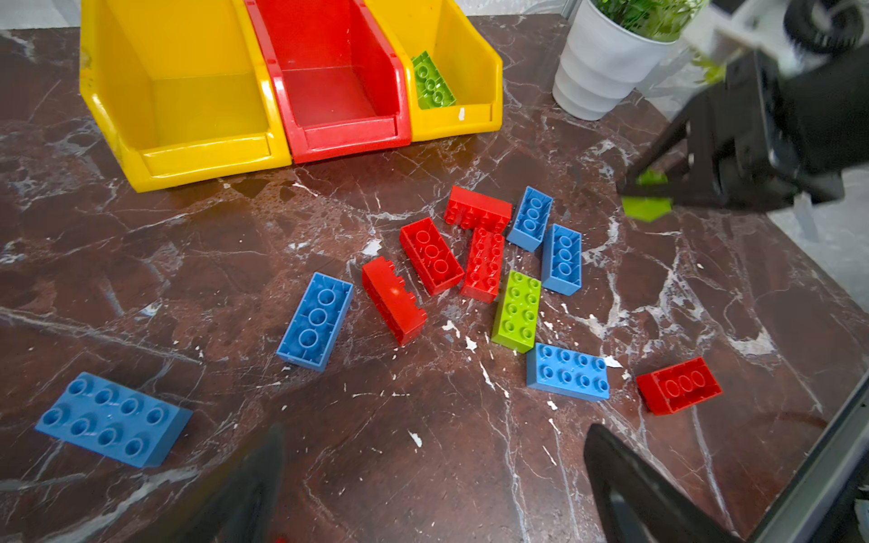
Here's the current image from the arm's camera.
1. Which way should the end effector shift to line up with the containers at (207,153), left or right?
left
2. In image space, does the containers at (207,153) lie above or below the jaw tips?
above
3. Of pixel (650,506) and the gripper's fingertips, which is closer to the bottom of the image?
pixel (650,506)
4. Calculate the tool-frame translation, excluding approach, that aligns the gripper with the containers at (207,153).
18.7cm left, 5.4cm up
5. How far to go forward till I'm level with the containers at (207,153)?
20.5cm
